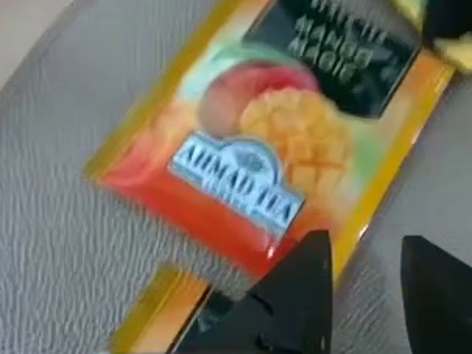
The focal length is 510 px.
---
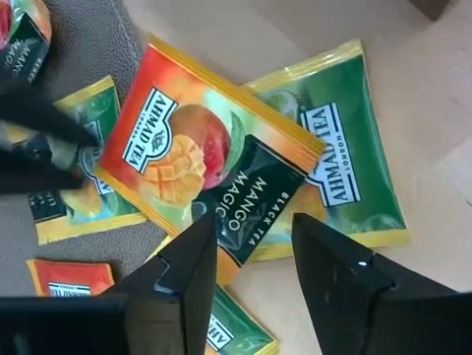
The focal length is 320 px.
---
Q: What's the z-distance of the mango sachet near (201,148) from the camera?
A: 11.8 cm, roughly.
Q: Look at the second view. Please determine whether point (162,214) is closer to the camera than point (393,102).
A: no
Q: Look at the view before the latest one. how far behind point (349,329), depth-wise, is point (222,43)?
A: That's about 2.4 cm.
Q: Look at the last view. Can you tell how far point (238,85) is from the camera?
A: 11.4 cm or so.
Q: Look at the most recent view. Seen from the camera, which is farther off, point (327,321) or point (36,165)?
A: Point (36,165) is farther.
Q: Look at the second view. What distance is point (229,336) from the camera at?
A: Somewhere near 12.8 cm.
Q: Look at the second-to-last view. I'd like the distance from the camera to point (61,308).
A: It's about 12.4 cm away.
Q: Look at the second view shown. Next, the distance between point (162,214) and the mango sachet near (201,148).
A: Just about 3.4 cm.
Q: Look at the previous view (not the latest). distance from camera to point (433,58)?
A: Depth: 13.7 cm.
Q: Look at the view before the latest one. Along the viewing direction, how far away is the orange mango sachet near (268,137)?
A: 13.2 cm, roughly.
